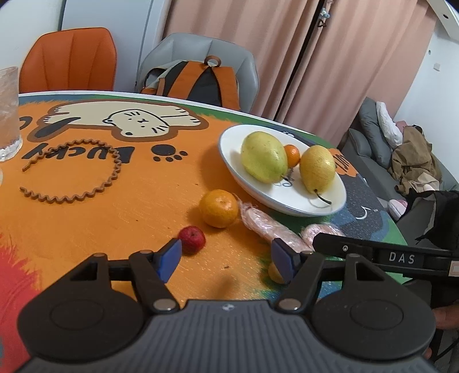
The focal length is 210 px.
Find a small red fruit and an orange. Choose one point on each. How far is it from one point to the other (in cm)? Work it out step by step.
Small red fruit: at (192, 237), depth ≈ 18.4 cm
Orange: at (219, 207), depth ≈ 20.6 cm
Gap across the image ≈ 3.4 cm
Depth gap = 20.6 − 18.4 = 2.2 cm
Straight-line distance = √(gap across the image² + depth gap²) = √(3.4² + 2.2²) = 4.0 cm
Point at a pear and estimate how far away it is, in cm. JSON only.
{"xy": [318, 166], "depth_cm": 29.0}
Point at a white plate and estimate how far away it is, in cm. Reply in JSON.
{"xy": [289, 197], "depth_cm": 29.4}
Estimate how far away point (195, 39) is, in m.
0.722
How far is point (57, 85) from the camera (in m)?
0.643
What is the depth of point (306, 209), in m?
0.285
